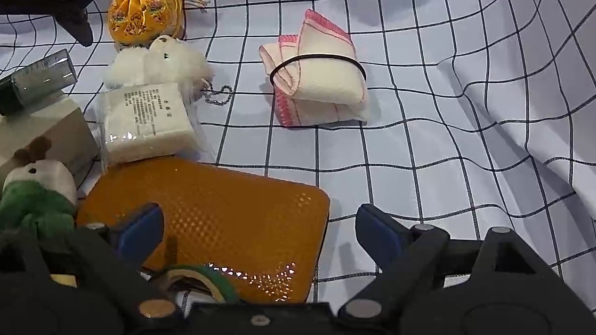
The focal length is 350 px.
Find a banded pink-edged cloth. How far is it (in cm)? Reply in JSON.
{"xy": [315, 81], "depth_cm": 23.5}
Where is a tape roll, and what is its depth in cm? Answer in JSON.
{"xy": [201, 279], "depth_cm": 14.8}
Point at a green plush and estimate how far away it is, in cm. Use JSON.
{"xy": [27, 203], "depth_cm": 16.3}
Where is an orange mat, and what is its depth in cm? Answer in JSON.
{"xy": [224, 217], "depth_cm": 19.1}
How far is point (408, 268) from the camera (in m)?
0.069
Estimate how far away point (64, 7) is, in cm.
16.3
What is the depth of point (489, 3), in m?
0.251
